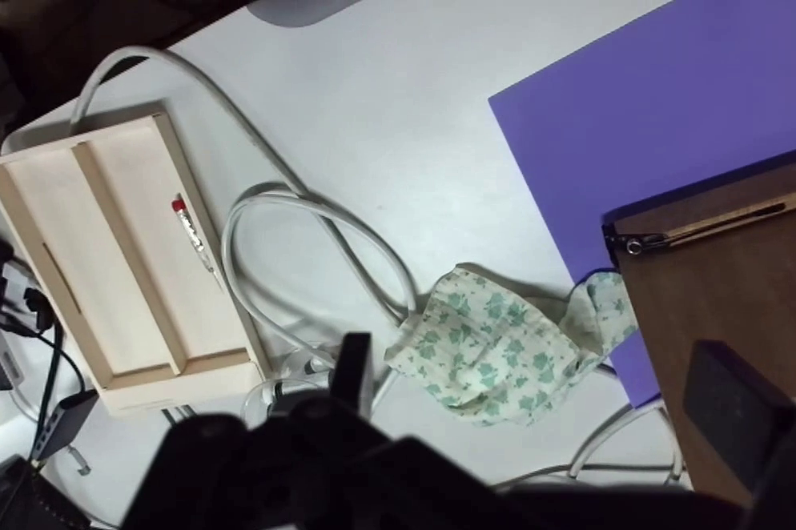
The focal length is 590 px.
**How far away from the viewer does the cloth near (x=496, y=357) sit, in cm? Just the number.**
53.0

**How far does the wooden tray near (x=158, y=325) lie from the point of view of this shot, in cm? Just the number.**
59.9

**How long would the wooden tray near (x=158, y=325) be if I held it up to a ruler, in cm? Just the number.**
28.1

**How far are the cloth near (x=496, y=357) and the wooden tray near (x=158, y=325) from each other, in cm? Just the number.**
34.4

